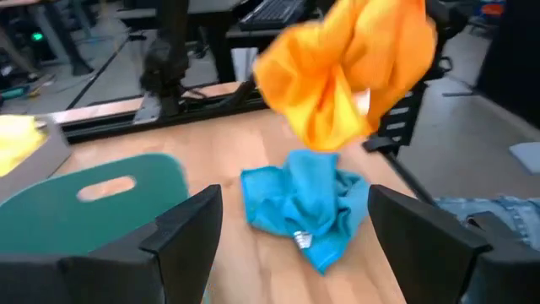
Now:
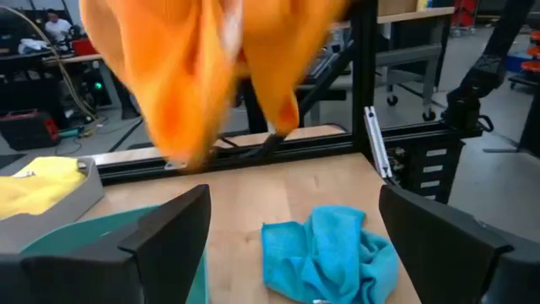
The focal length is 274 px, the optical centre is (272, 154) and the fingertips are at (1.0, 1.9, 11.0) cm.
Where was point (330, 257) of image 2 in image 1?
[308, 194]
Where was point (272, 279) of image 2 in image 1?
[254, 218]
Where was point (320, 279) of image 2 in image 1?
[299, 213]
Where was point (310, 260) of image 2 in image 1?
[289, 198]
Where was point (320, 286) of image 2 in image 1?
[300, 220]
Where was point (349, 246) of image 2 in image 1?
[325, 183]
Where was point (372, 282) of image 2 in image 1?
[347, 211]
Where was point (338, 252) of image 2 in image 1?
[315, 189]
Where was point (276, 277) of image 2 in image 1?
[258, 216]
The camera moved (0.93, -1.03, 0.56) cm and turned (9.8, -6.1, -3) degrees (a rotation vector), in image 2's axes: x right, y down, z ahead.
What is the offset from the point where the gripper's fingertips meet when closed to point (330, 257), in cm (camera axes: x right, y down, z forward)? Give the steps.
Same point in image 1: (308, 194)
Lens distortion: small
Without the rotation = (308, 194) rotated by (-9.8, 6.1, 3) degrees = (337, 248)
Disparity in y = 248 - 257 = -9 px, too small to triangulate
Depth by eye ≈ 32.2 cm
Right of the camera = (x - centre x) × depth / focal length = (330 - 272) × 32.2 / 274 = 6.8 cm
Down from the camera = (y - centre y) × depth / focal length = (257 - 154) × 32.2 / 274 = 12.1 cm
Offset = (right, down, depth) - fingertips = (6.8, 12.1, 32.2) - (1.0, 1.9, 11.0) = (5.8, 10.2, 21.2) cm
Between the fingers? no
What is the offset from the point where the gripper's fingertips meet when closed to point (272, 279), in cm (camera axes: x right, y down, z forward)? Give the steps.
Same point in image 1: (254, 218)
Lens distortion: small
Without the rotation = (254, 218) rotated by (-9.8, 6.1, 3) degrees = (278, 270)
Disparity in y = 270 - 279 = -9 px, too small to triangulate
Depth by eye ≈ 33.7 cm
Right of the camera = (x - centre x) × depth / focal length = (272 - 272) × 33.7 / 274 = 0.0 cm
Down from the camera = (y - centre y) × depth / focal length = (279 - 154) × 33.7 / 274 = 15.4 cm
Offset = (right, down, depth) - fingertips = (0.0, 15.4, 33.7) - (1.0, 1.9, 11.0) = (-1.0, 13.5, 22.7) cm
Between the fingers? no
